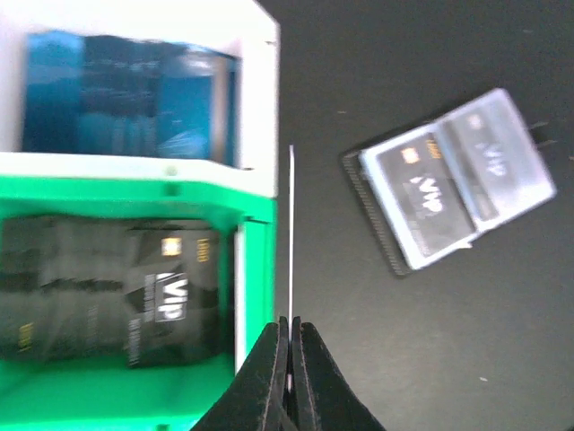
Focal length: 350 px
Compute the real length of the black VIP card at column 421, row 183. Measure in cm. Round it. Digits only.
8
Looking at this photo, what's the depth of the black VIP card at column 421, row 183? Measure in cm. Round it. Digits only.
26
